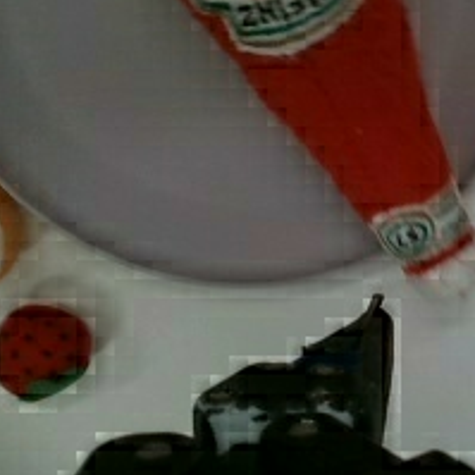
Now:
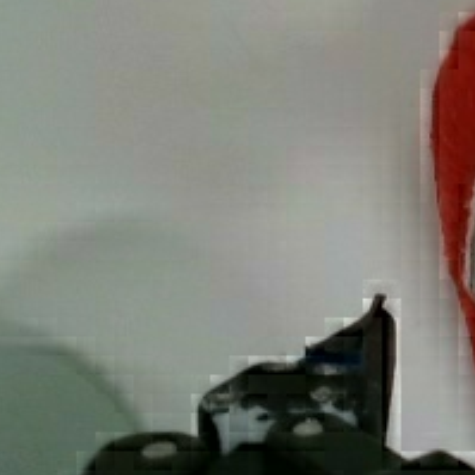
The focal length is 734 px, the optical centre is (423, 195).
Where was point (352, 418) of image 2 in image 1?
on the gripper
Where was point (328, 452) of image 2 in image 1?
on the gripper
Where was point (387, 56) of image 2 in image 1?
out of view
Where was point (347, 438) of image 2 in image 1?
on the gripper
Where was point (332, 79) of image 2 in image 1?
out of view
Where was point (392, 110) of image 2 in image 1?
out of view
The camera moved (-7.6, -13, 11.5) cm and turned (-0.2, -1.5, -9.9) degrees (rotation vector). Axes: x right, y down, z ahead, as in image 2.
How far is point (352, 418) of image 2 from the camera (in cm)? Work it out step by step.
Match in image 1: it moves with the camera, so can't triangulate
Depth by eye ≈ 10.8 cm
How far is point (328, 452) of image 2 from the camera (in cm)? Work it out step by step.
Match in image 1: it moves with the camera, so can't triangulate
Depth by eye ≈ 9.6 cm
